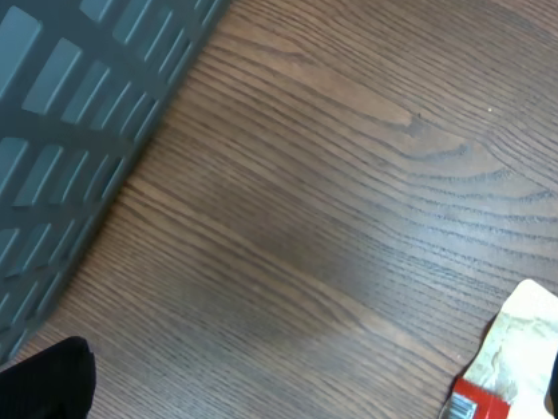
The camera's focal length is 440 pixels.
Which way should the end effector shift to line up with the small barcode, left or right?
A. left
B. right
B

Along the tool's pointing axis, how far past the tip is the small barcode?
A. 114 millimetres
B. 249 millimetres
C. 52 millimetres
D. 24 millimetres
A

